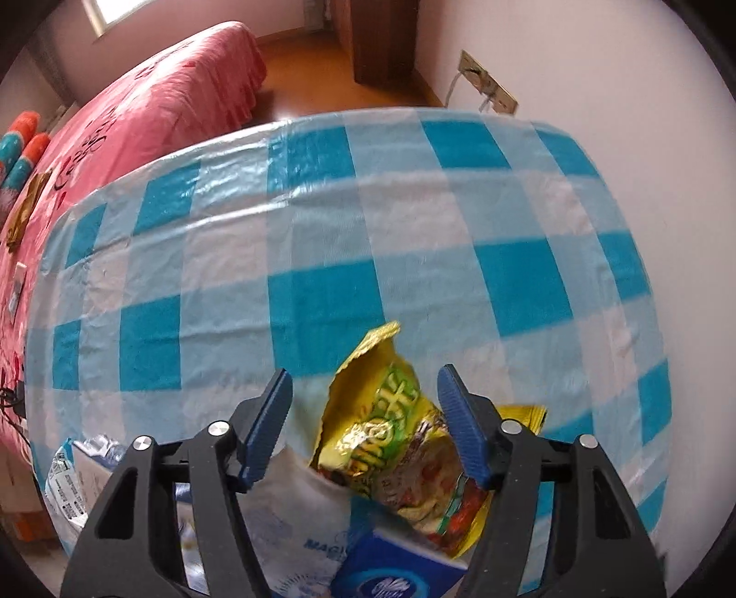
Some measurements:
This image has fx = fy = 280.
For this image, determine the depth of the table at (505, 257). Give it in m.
Its depth is about 0.147 meters.
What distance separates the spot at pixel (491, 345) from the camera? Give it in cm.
13.2 centimeters, roughly.
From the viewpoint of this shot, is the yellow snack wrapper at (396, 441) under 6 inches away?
Yep.
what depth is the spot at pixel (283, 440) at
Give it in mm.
The camera is 119 millimeters from the spot at pixel (283, 440).
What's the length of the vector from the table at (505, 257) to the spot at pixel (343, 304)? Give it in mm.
That's roughly 96 millimeters.
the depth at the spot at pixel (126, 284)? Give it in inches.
Close to 5.7 inches.
